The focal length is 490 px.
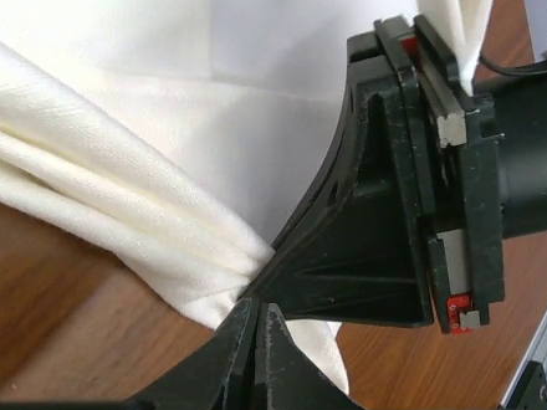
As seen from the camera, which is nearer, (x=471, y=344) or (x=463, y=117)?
(x=463, y=117)

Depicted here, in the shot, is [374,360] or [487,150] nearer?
[487,150]

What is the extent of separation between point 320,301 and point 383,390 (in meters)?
0.147

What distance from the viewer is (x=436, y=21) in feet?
0.471

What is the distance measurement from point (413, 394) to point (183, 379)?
29.1 cm

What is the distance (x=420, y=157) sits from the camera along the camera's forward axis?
147 millimetres

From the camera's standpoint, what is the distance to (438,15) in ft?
0.460

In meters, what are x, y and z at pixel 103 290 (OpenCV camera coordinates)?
(-0.064, 0.032, 0.181)

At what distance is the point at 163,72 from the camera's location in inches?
7.51

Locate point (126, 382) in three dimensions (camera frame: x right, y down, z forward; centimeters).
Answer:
(-5.8, 7.0, 18.8)

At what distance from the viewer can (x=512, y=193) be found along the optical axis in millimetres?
150

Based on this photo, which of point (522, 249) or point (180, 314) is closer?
point (180, 314)

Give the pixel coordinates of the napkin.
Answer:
[103,165]

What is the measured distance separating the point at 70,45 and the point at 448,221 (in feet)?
0.452

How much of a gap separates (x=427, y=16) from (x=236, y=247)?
10.6 cm

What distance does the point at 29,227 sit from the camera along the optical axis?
163mm

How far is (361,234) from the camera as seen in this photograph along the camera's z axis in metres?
0.173

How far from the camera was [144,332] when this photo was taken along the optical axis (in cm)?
19.3
